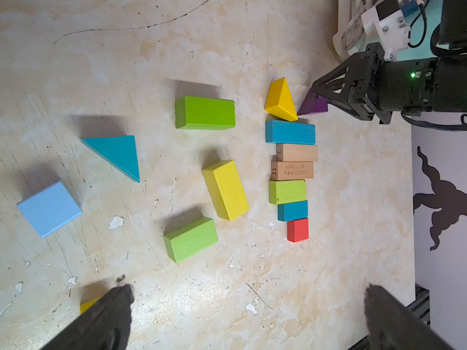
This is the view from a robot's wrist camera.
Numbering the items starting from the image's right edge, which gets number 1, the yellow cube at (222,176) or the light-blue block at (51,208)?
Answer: the yellow cube
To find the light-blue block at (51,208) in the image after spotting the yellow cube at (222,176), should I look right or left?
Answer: left
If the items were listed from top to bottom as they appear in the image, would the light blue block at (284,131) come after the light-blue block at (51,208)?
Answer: no
